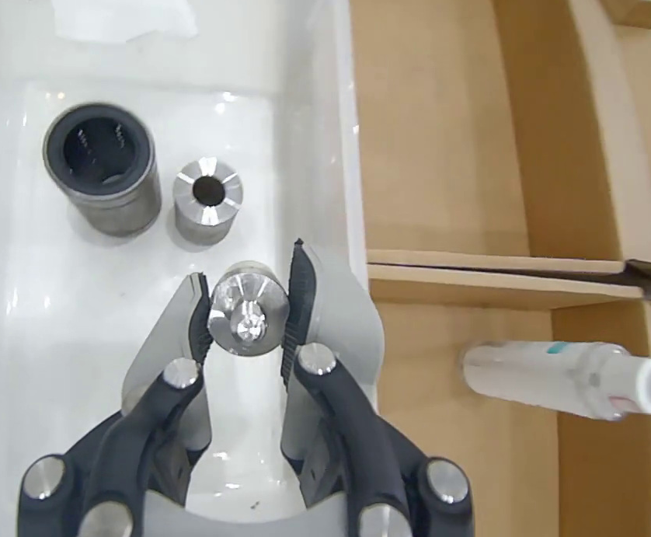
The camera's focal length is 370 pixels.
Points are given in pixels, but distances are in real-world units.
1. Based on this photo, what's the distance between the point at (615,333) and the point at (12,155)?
43.1cm
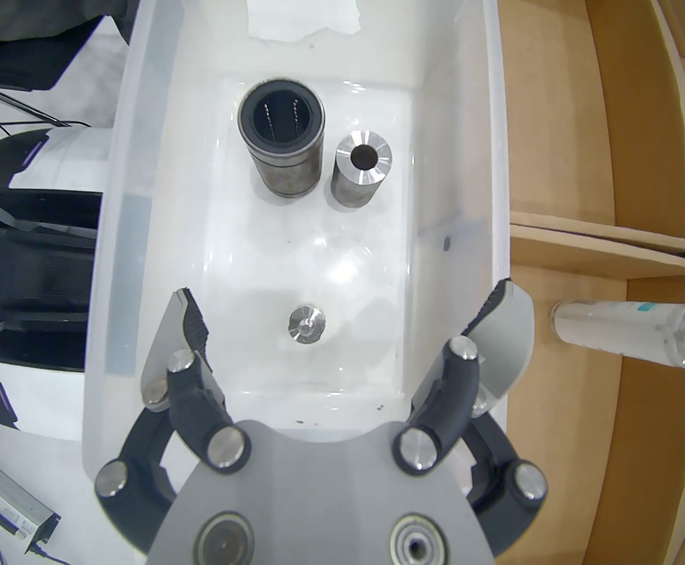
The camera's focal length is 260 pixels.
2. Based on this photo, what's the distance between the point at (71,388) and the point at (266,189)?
48.6cm
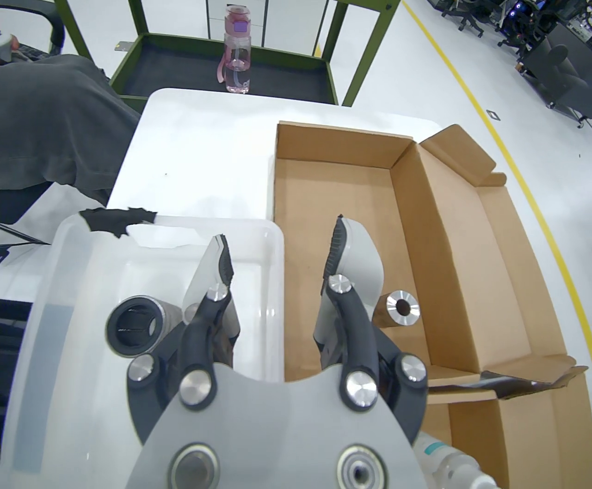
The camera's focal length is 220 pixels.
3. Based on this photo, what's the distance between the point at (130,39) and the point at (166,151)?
191.5cm
